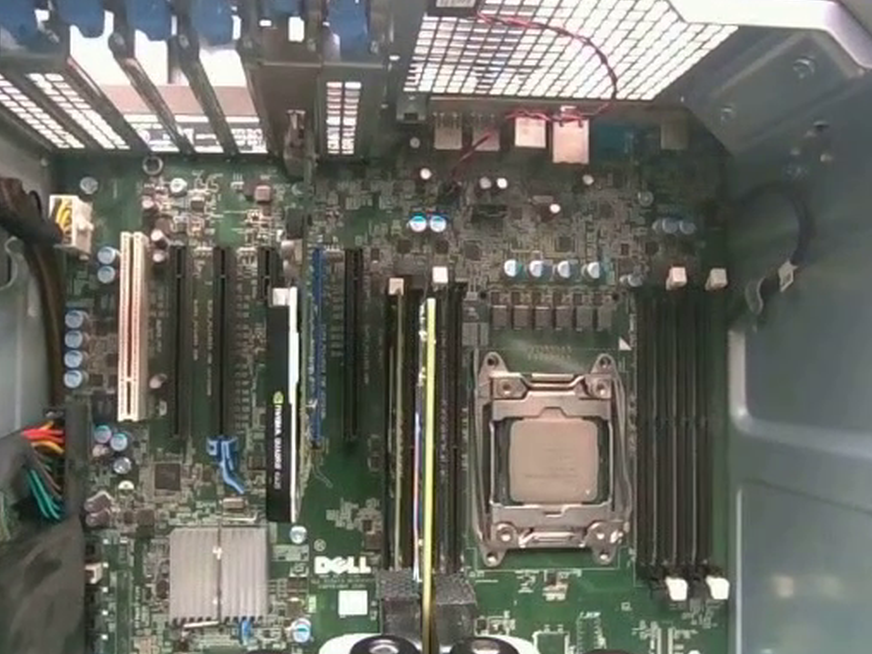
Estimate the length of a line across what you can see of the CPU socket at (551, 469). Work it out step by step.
True size ≈ 8.3 cm
Edge pixels: (551, 375), (551, 548)
Size in the image = 548 − 375 = 173 px
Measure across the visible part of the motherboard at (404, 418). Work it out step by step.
True size ≈ 29.7 cm
Edge pixels: (92, 435), (711, 403)
Size in the image = √((711 − 92)² + (435 − 403)²) = 620 px
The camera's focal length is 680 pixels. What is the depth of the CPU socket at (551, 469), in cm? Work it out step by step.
Depth = focal length × true size ÷ size in the image = 680 × 8.3 ÷ 173 = 32.6 cm
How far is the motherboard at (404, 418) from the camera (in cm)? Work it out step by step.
Depth = focal length × true size ÷ size in the image = 680 × 29.7 ÷ 620 = 32.6 cm
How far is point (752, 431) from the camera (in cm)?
32.4
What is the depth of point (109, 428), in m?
0.315
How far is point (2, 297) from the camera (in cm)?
27.6
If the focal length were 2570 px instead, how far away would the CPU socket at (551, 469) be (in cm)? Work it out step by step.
Depth = focal length × true size ÷ size in the image = 2570 × 8.3 ÷ 173 = 123.3 cm
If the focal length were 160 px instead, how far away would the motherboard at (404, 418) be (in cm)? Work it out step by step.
Depth = focal length × true size ÷ size in the image = 160 × 29.7 ÷ 620 = 7.7 cm
